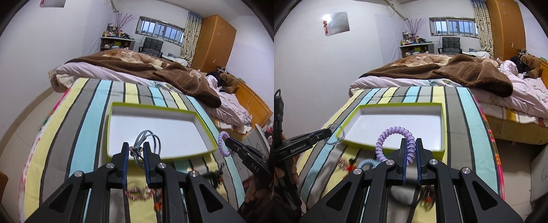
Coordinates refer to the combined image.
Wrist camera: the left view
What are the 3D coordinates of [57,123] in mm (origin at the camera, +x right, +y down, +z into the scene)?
(-189, 14, 205)

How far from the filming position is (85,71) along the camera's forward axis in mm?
526

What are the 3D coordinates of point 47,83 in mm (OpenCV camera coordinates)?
(-1118, -442, 940)

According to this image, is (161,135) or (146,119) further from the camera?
(146,119)

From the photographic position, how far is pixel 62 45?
0.892m

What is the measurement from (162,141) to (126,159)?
0.166 metres

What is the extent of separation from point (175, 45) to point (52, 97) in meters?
2.764

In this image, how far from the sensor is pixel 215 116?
0.631m

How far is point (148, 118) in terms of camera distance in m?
0.288

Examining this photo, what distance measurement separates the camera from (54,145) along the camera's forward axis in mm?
166

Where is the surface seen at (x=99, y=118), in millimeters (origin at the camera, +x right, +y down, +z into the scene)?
(-88, 2, 253)

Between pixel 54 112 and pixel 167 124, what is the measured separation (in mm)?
318

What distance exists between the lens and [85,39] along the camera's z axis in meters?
1.329

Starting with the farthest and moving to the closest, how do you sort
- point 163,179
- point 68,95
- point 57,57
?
point 57,57, point 68,95, point 163,179

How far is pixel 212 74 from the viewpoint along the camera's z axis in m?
1.276

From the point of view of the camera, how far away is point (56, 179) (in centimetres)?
12.0

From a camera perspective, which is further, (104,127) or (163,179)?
(104,127)

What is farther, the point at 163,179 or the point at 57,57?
the point at 57,57

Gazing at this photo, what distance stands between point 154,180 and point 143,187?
0.386ft

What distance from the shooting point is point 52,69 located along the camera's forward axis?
0.926 meters

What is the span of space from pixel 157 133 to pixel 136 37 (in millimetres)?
2731

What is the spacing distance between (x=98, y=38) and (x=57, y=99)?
164.8cm

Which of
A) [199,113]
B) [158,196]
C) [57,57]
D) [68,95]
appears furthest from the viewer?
[57,57]
